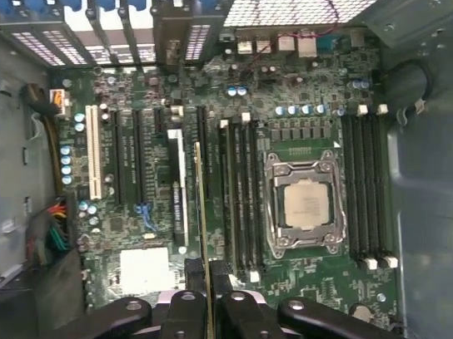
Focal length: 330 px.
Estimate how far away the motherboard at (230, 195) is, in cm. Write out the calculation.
Real span ≈ 30.3 cm
Opposite edges: (78, 213), (387, 178)
Span in pixels = sqrt((387 - 78)^2 + (213 - 178)^2) = 311 px
Depth = focal length * real span / span in pixels = 330 * 30.3 / 311 = 32.2 cm
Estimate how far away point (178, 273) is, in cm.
30.9
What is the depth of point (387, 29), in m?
0.263
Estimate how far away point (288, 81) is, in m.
0.326
